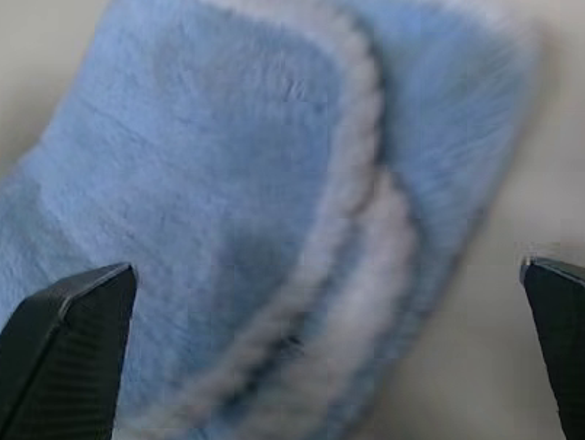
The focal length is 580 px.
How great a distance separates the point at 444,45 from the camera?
0.440 feet

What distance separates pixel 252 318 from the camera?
0.403ft

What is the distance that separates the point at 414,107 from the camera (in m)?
0.13

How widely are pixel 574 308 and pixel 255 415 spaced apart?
0.07m

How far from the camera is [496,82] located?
0.13m

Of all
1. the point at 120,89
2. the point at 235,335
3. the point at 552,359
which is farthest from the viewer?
the point at 120,89

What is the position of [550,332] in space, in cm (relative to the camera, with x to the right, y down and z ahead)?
(4.0, 1.7, 8.9)

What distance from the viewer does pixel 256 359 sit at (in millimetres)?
120

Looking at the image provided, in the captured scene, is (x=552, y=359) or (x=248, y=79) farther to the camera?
(x=248, y=79)

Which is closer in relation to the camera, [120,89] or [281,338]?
[281,338]

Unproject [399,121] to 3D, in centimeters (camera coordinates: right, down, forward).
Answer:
(2.4, -2.2, 13.0)

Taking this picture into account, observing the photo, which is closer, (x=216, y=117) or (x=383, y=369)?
(x=383, y=369)

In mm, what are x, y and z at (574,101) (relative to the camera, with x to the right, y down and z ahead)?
(57, -24, 119)

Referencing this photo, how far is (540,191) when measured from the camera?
113mm

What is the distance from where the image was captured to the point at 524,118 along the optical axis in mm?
121

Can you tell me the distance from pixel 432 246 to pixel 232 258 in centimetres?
4.4

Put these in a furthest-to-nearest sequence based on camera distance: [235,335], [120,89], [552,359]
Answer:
[120,89], [235,335], [552,359]

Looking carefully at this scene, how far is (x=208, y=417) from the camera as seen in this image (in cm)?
12.0

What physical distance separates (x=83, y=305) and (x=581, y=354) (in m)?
0.07

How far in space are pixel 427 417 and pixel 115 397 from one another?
5.6 cm

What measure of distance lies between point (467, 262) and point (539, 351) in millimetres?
22

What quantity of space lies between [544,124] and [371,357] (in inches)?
2.32

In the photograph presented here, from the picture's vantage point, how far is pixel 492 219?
0.12 m
